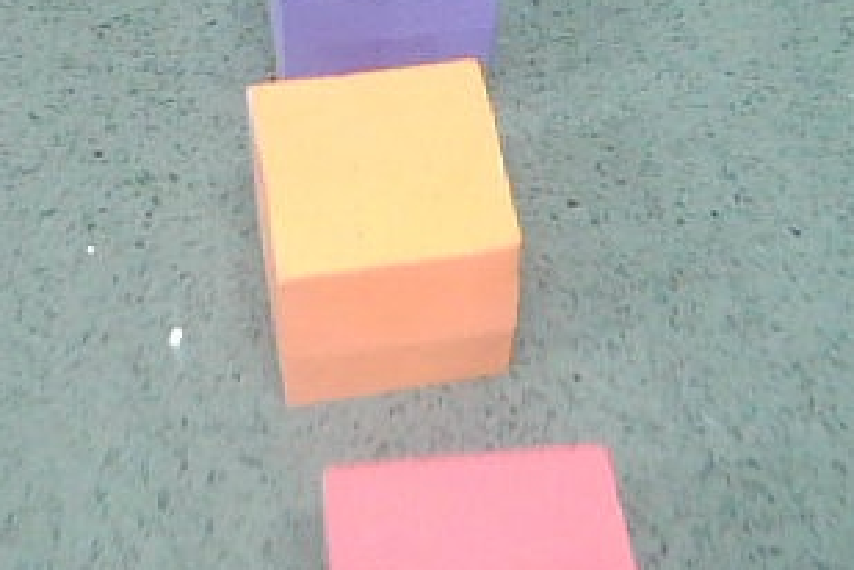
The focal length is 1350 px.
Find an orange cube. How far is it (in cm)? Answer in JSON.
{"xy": [391, 239], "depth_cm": 31.1}
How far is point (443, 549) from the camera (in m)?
0.266
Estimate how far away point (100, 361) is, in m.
0.360
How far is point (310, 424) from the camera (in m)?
0.349
